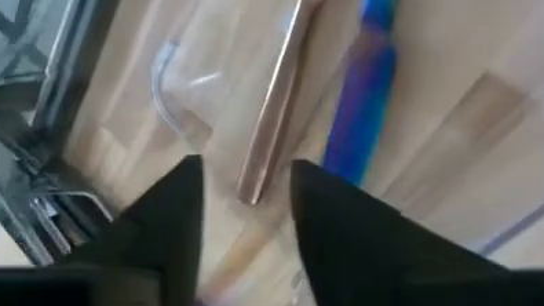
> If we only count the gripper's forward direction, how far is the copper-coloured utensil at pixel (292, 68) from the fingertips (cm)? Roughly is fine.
11
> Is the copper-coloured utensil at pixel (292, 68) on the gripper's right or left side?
right
